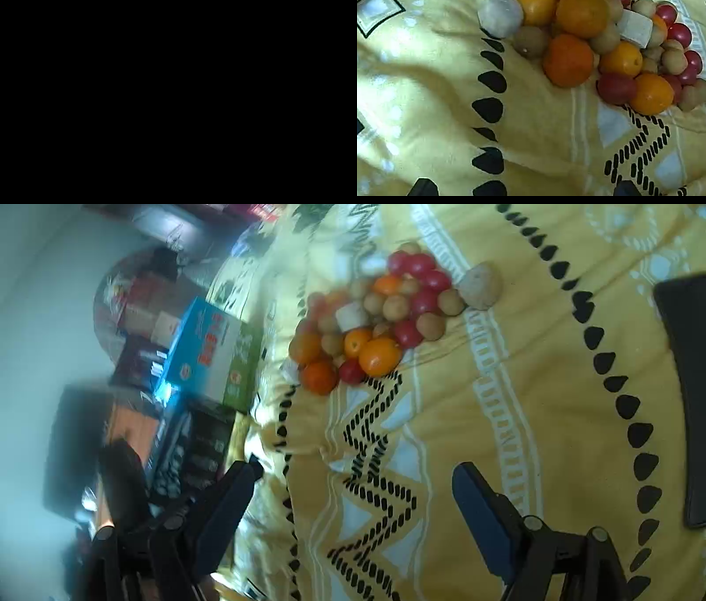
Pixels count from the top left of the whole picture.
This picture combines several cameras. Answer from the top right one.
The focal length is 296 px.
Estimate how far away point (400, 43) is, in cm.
17.1
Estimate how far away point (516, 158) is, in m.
0.167
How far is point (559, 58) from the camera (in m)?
0.202
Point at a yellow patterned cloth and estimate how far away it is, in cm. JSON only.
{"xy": [433, 85], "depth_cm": 16.4}
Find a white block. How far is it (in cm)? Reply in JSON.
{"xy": [634, 27], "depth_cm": 22.9}
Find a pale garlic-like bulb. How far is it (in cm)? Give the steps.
Location: (500, 13)
Endpoints: (481, 3), (519, 27)
Size in the image = sqrt((519 - 481)**2 + (27 - 3)**2) = 45 px
True size ~ 3.3 cm
Depth = focal length * true size / size in the image = 296 * 3.3 / 45 = 21.7 cm
